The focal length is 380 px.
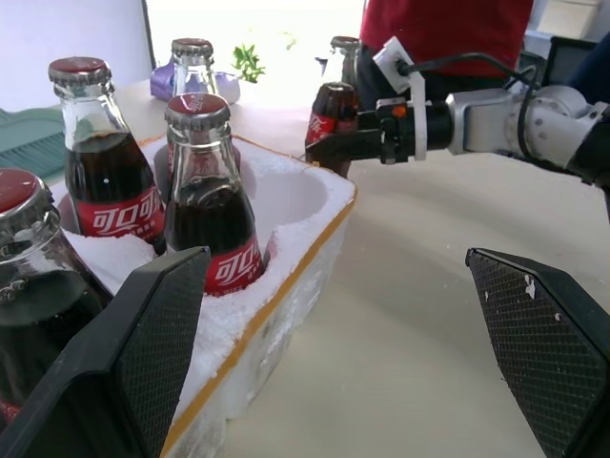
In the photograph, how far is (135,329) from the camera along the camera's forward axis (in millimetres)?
61

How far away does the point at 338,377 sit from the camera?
10.37 inches

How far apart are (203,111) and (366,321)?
209 mm

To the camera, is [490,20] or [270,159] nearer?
[270,159]

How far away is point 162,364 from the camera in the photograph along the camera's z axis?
70 millimetres

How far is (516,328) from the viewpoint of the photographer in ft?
0.261

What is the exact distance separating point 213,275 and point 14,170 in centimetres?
10.1

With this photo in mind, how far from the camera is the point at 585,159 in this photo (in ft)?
1.006

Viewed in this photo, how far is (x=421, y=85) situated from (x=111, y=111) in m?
0.274

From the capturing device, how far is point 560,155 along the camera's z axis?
32.0cm

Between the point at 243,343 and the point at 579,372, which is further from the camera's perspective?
the point at 243,343

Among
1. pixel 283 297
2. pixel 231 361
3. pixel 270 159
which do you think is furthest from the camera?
pixel 270 159

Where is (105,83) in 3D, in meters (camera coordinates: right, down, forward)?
(-0.104, -0.077, 0.196)

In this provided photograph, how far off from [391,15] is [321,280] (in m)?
0.731

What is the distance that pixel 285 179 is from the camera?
0.955 ft

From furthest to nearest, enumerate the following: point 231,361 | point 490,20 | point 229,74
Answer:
point 490,20 > point 229,74 > point 231,361

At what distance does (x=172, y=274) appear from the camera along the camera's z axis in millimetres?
76

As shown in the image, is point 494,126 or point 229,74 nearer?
point 494,126

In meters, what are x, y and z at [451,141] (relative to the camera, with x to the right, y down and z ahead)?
(0.143, -0.086, 0.362)

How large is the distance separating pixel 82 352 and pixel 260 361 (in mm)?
175

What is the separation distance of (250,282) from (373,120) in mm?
241

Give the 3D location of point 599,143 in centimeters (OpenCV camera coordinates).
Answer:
(23.7, -7.0, 29.7)

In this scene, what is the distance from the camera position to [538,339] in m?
0.072
